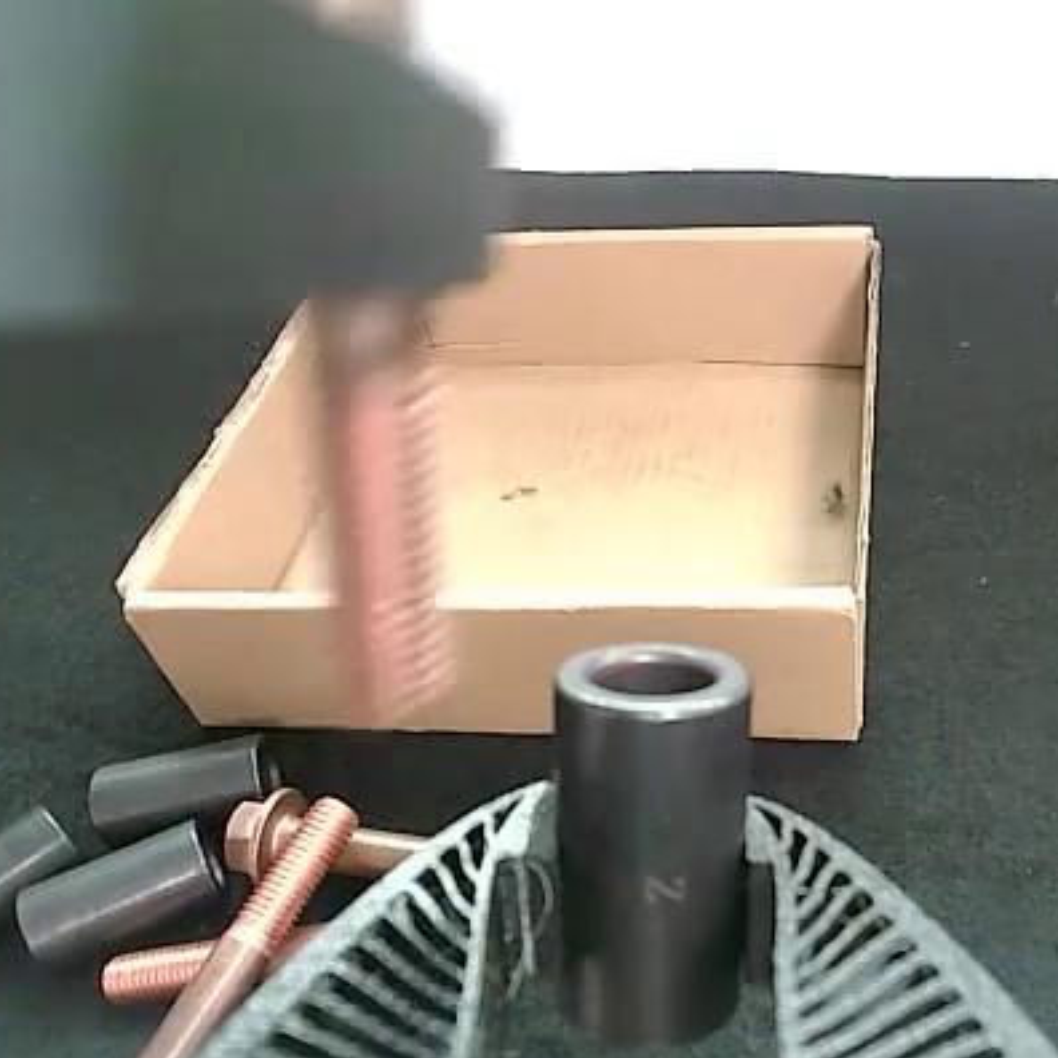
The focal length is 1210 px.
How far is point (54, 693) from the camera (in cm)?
31.8
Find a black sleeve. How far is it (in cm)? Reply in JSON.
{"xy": [647, 834], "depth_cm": 11.4}
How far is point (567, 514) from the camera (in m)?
0.340
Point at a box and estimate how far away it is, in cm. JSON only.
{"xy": [506, 629], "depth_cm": 25.3}
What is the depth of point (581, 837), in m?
0.117
